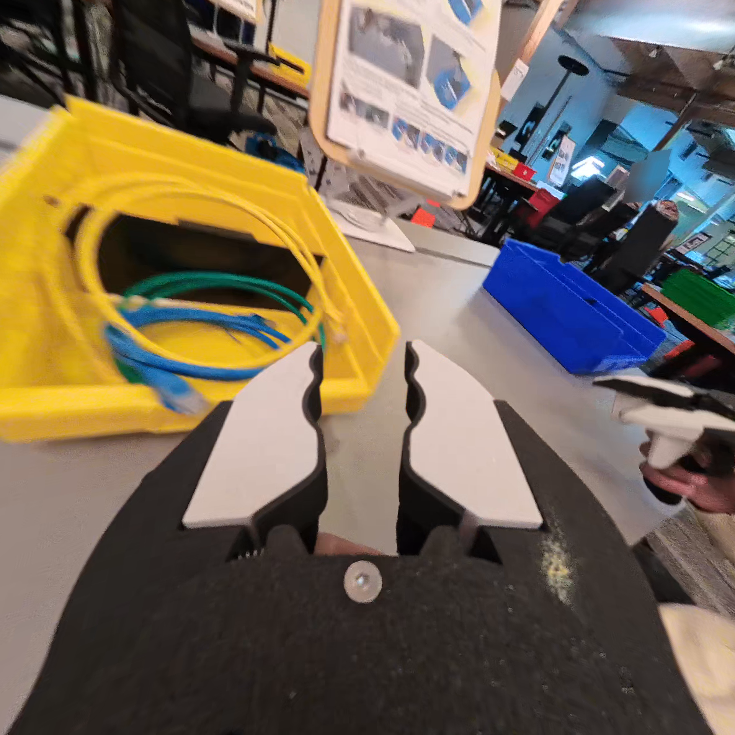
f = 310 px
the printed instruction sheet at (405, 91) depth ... 47 cm
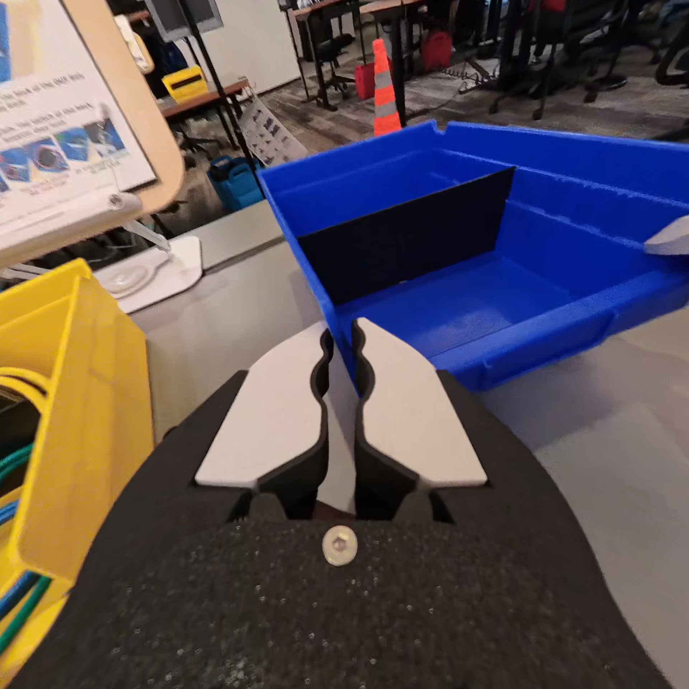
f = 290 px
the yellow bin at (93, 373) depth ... 21 cm
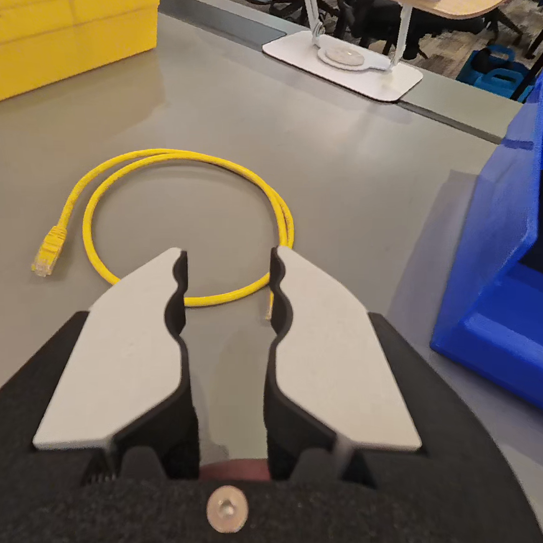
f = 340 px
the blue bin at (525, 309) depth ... 28 cm
